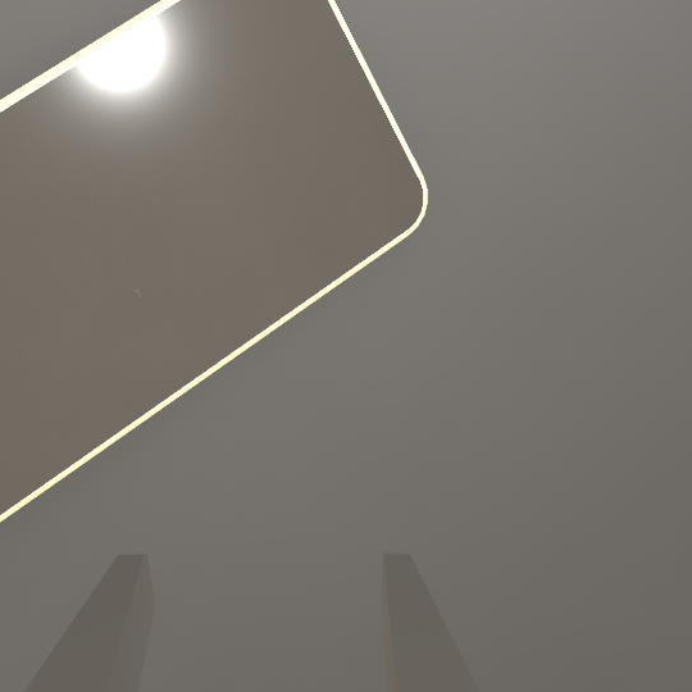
Query: Up or down relative to the camera picture to get the arm pointing at the phone at x=100, y=256?
1. down
2. up
Result: 2.
Query: Needed: the hand-frame displacement taking the fingertips to the surface at x=45, y=53.
1. right: 5.2 cm; up: 5.9 cm; forward: 9.5 cm
2. left: 5.2 cm; up: 5.9 cm; forward: 9.5 cm
3. right: 5.2 cm; down: 5.9 cm; forward: 9.5 cm
4. left: 5.2 cm; down: 5.9 cm; forward: 9.5 cm
Result: 2.
Query: Does the TCP fall short of the phone at x=100, y=256 after 10 cm along its heading?
1. Yes
2. No
Result: 2.
